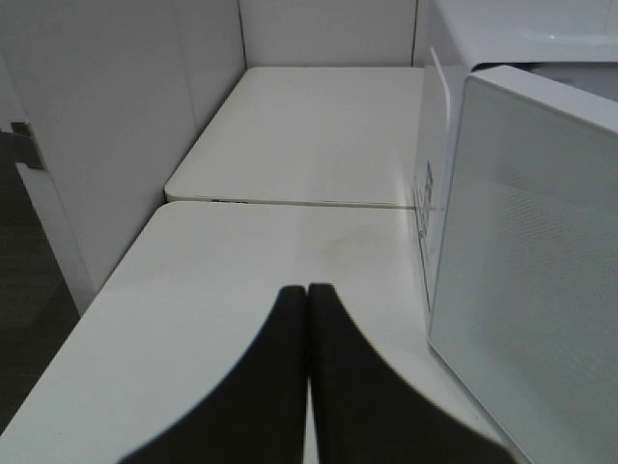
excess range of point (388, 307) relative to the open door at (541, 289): 20.2 centimetres
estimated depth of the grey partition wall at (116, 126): 56.7 centimetres
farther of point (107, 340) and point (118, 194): point (118, 194)
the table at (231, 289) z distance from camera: 52.5 centimetres
